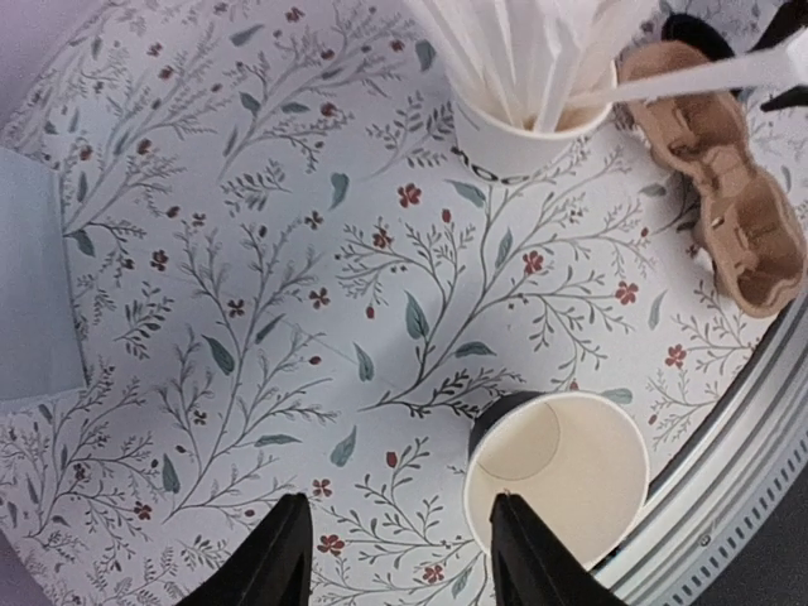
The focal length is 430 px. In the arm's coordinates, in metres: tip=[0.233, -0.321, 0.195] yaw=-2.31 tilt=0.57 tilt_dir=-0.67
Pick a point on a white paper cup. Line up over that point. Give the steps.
White paper cup: at (582, 495)
Where the gripper would land: (415, 408)
Offset right in the picture ≈ 0.094 m
Offset up in the picture ≈ -0.043 m
Picture right, in the arm's axes = (cos(yaw), sin(yaw)) = (cos(-2.31), sin(-2.31)) = (-0.674, -0.739)
Picture up, in the arm's axes = (-sin(yaw), cos(yaw)) = (0.739, -0.674)
Move = offset right × picture right + offset up × picture up = 0.094 × (-0.674, -0.739) + (-0.043) × (0.739, -0.674) = (-0.095, -0.040) m
Goal = tip + move = (0.233, -0.321) + (-0.095, -0.040) = (0.138, -0.361) m
Distance to move = √((-0.095)² + (-0.040)²) = 0.103 m
Lined up to begin with (within 0.02 m)? 0.103 ≥ 0.02, so no
